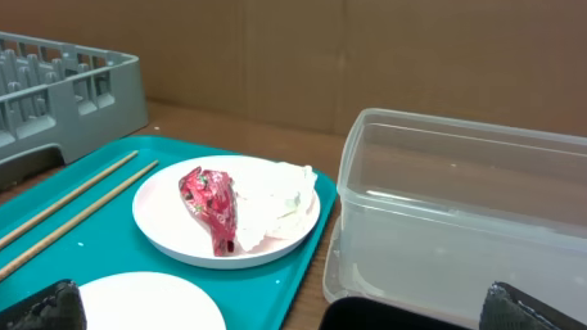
1. I'd like the distance from the camera to point (350, 234).
A. 52 centimeters B. 86 centimeters C. 31 centimeters D. 19 centimeters
C
2. What distance separates point (470, 45) from point (419, 262)?
A. 34 centimeters B. 66 centimeters C. 237 centimeters D. 125 centimeters
A
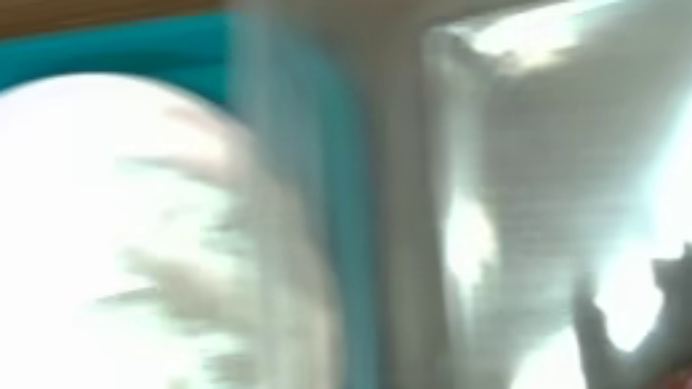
3. I'd like the distance from the camera to point (538, 115).
A. 166 centimeters B. 26 centimeters C. 48 centimeters D. 89 centimeters
B
4. What distance separates point (538, 115) from point (533, 313)?
A. 3 centimeters B. 6 centimeters
B
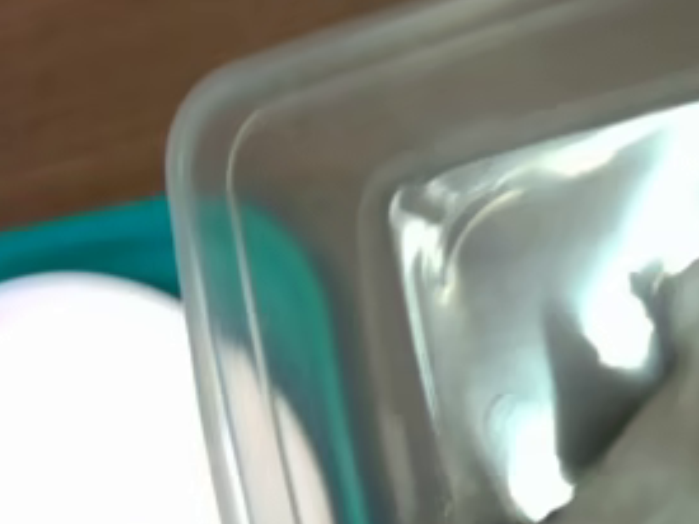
5. I'd like the distance from the camera to point (247, 34).
A. 30 centimeters B. 47 centimeters
A
6. What distance separates point (153, 367) from point (481, 189)?
A. 12 centimeters B. 18 centimeters C. 41 centimeters D. 27 centimeters
A
